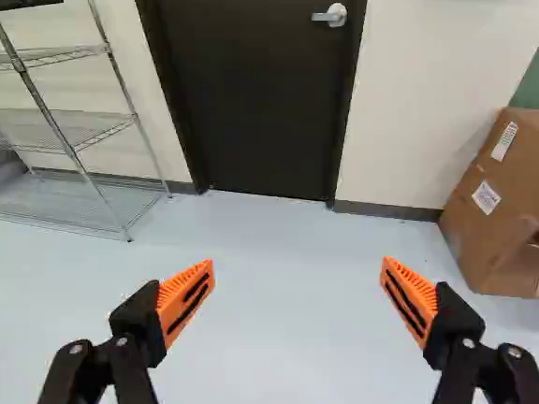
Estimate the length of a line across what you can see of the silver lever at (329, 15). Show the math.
Physical size ≈ 14.2 cm
Edge pixels: (312, 15), (346, 15)
Size in the image = 346 - 312 = 34 px
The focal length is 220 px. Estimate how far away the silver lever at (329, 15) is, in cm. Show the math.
Depth = focal length · physical size / size in the image = 220 · 14.2 / 34 = 91.9 cm
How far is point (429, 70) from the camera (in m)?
0.936
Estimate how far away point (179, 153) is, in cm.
144.1
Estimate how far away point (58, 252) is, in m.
1.177
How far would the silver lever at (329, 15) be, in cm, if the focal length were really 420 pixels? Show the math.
Depth = focal length · physical size / size in the image = 420 · 14.2 / 34 = 175.4 cm
